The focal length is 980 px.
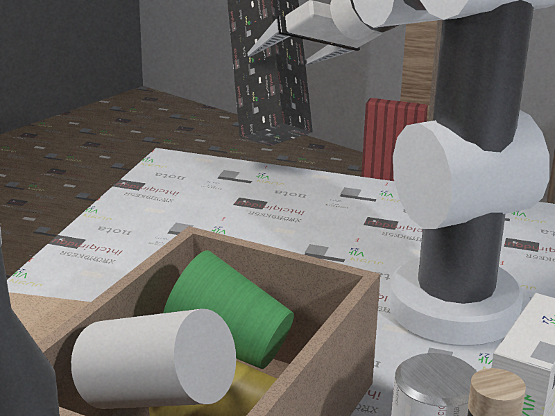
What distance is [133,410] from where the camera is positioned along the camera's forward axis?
0.886 m

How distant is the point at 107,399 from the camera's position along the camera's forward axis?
2.456ft

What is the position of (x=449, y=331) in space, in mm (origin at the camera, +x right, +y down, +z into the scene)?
(173, 123, 984)

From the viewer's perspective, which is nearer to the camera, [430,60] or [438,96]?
[438,96]

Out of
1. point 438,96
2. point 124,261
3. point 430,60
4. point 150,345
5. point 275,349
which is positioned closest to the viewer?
point 150,345

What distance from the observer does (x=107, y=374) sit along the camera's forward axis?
2.410 ft

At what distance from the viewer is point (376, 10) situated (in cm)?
112.9

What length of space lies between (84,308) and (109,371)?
10.2cm

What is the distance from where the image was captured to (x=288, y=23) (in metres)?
1.237

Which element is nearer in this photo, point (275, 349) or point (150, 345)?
point (150, 345)

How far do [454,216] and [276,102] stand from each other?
43.7cm

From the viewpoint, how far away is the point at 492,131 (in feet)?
3.018

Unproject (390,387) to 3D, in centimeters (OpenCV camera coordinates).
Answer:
(10.7, 17.0, 92.9)

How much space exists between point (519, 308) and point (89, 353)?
18.69 inches

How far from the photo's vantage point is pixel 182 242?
0.931 meters

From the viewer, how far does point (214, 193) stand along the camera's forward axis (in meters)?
1.312

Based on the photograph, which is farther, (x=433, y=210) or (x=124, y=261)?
(x=124, y=261)

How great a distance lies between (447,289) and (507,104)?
20.3 cm

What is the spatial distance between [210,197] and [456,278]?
16.45 inches

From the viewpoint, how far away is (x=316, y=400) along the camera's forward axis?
791mm

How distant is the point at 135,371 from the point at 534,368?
283 millimetres

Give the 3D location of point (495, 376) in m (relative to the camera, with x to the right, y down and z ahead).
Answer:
(0.123, 0.095, 0.555)

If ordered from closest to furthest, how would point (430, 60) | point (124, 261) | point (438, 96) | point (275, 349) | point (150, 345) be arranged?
1. point (150, 345)
2. point (275, 349)
3. point (438, 96)
4. point (124, 261)
5. point (430, 60)
